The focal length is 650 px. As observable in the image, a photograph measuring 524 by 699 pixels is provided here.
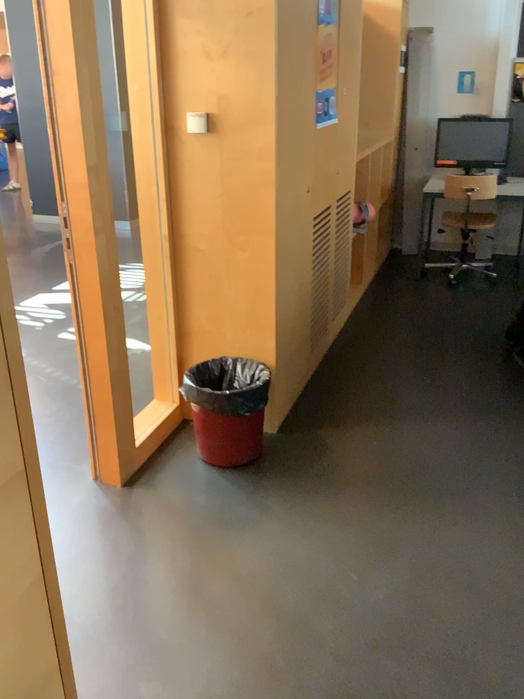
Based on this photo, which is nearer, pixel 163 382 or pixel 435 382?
pixel 163 382

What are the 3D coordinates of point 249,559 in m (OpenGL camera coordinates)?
(-0.04, -0.72, -2.24)

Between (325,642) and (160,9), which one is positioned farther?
(160,9)

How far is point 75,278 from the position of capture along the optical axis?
92.4 inches

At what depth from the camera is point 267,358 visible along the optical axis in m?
2.90

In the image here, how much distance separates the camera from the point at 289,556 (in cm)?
226

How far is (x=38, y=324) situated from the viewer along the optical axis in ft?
14.0

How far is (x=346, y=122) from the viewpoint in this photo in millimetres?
3574

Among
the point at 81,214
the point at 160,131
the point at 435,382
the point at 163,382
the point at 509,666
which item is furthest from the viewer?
the point at 435,382

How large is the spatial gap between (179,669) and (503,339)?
9.51 feet

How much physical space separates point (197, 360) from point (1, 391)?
72.7 inches

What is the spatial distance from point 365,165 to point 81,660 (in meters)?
3.92

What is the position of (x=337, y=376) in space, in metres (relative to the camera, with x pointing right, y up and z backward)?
(0.42, -0.15, -3.61)

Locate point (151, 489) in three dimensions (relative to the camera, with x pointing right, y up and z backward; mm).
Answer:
(-443, -561, -2629)

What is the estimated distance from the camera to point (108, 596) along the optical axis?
6.84 ft

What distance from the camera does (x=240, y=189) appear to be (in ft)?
8.76

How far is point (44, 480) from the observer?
265cm

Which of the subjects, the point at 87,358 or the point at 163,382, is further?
the point at 163,382

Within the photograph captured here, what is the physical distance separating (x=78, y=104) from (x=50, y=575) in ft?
4.75

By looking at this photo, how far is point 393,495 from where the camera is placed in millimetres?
2577

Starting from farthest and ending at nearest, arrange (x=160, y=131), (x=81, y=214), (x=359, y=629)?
(x=160, y=131)
(x=81, y=214)
(x=359, y=629)

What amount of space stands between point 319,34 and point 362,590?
2.47m

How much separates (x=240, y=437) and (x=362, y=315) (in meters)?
2.02
